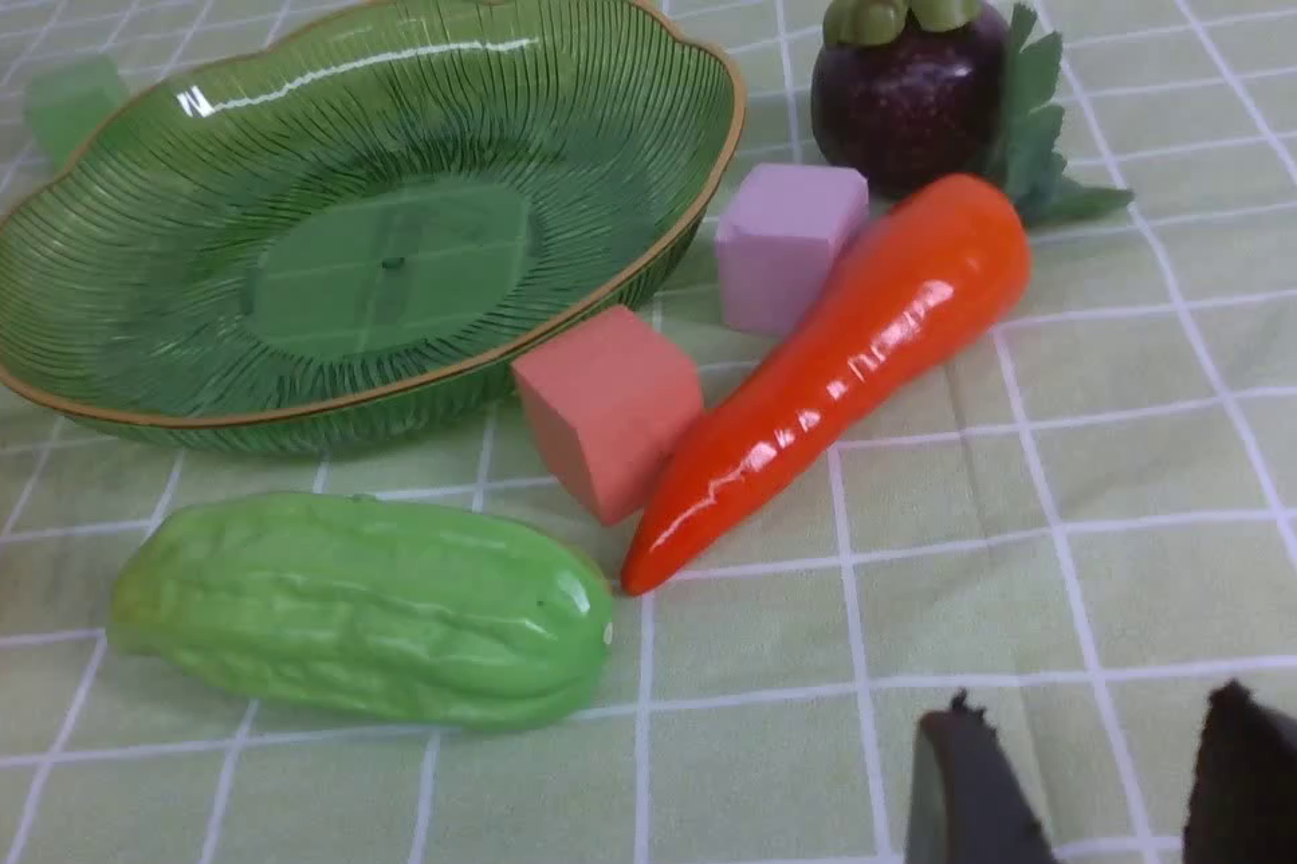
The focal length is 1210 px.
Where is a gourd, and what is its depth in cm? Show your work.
Position in the image: (361, 612)
Opposite edges: (351, 713), (376, 497)
Size in the image = √((376 − 351)² + (713 − 497)²) = 217 px
Real size ≈ 4.7 cm
Depth = focal length × real size ÷ size in the image = 1210 × 4.7 ÷ 217 = 26.2 cm
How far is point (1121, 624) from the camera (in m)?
0.261
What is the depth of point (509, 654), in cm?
24.7
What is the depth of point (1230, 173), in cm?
36.5
